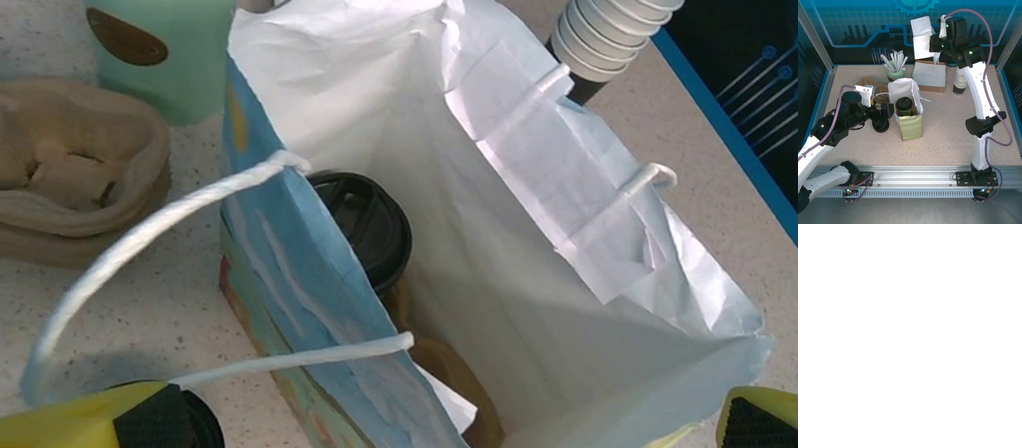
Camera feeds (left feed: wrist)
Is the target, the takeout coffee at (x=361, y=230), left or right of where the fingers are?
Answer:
left
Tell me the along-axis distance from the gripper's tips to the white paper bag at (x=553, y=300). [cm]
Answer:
approx. 17.1 cm
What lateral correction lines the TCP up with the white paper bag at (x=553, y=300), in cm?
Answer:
right by 5.5 cm
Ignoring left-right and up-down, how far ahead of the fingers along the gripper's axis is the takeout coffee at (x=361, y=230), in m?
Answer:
approx. 0.215 m
